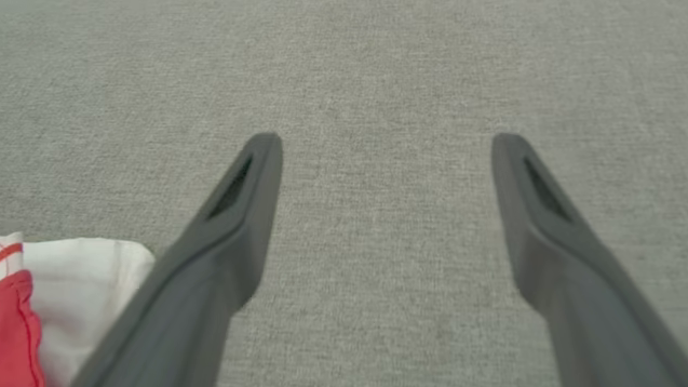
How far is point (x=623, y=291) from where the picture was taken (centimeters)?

About 7.4 centimeters.

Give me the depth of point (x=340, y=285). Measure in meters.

About 0.215 meters.

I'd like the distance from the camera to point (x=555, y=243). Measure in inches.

About 3.2 inches.

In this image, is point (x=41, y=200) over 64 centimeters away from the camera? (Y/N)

N.

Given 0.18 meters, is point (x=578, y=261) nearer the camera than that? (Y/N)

Y.

